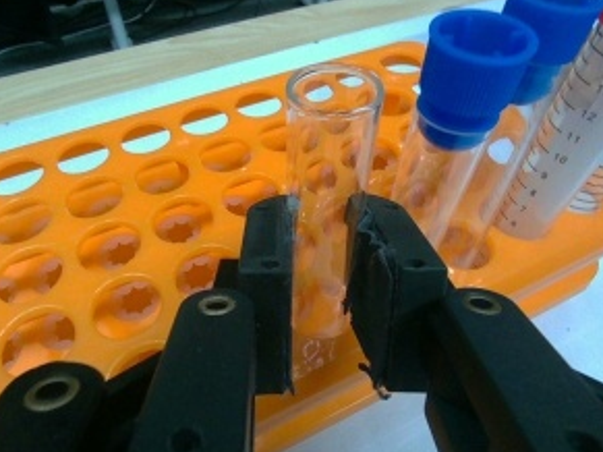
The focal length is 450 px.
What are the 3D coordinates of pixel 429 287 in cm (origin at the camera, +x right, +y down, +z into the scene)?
(2.1, 1.0, 7.4)

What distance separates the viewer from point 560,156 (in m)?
0.110

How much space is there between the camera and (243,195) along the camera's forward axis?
14.4 cm

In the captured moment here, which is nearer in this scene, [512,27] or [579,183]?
[512,27]

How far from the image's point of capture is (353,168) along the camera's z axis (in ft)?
0.228

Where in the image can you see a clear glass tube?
(330, 158)

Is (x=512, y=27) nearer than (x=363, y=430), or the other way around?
(x=512, y=27)

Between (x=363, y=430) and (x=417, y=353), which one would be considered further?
(x=363, y=430)

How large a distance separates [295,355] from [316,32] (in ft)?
1.069

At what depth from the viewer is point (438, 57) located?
69 millimetres

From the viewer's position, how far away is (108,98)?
0.858 feet

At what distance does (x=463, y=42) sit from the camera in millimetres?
66

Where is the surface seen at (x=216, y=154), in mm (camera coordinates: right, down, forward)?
(-30, -25, 158)

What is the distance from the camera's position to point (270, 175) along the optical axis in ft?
0.483

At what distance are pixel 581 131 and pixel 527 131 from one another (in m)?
0.016

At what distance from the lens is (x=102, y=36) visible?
5.373ft

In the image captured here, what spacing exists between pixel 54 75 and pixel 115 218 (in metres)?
0.244

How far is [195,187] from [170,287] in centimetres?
3.8
